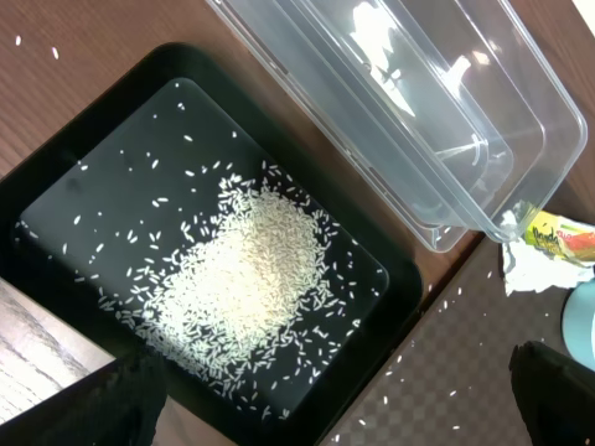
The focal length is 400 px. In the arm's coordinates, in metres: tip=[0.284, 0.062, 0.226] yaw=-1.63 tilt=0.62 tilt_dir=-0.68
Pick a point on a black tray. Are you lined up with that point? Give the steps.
Black tray: pixel (68, 181)
Spot straight below the gripper: (218, 275)
Gap right in the image ≈ -0.100 m
Gap up in the image ≈ 0.067 m
Image right, in the arm's axes = (cos(yaw), sin(yaw)) = (cos(-1.63), sin(-1.63)) = (-0.059, -0.998)
Image up, in the arm's axes = (-sin(yaw), cos(yaw)) = (0.998, -0.059)
Move = gap right * image right + gap up * image up = -0.100 * (-0.059, -0.998) + 0.067 * (0.998, -0.059) = (0.073, 0.096) m
Target = tip + move = (0.284, 0.062) + (0.073, 0.096) = (0.357, 0.158) m
Length of the move = sqrt(0.073^2 + 0.096^2) = 0.121 m
Lined up (within 0.02 m)? 0.121 >= 0.02, so no
